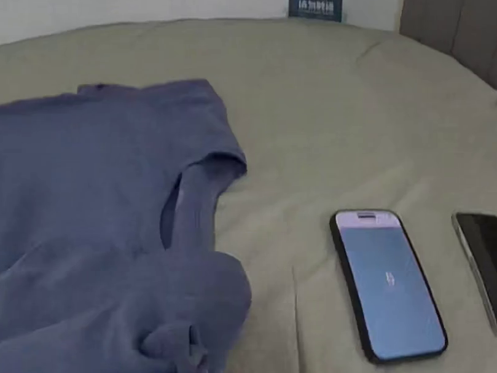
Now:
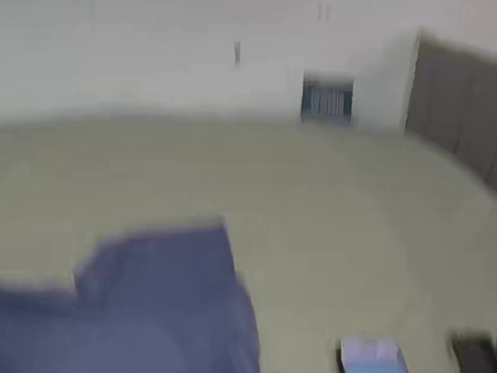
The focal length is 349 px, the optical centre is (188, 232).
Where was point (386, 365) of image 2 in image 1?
[388, 236]
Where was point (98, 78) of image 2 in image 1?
out of view
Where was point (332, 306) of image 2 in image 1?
[325, 182]
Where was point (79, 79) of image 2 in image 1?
[54, 0]
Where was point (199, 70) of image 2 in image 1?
out of view
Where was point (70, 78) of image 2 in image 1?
[45, 0]
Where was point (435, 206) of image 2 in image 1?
[432, 97]
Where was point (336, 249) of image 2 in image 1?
[327, 129]
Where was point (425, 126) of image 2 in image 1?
[420, 29]
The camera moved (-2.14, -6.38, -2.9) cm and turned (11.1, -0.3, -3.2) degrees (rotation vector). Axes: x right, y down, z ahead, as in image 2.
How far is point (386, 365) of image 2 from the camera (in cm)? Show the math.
Match in image 1: (388, 236)
Lens distortion: too large to triangulate
Depth by eye ~ 30.9 cm
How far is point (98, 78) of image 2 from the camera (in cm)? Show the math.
Match in image 1: out of view, so can't triangulate
Depth by eye ~ 108.2 cm
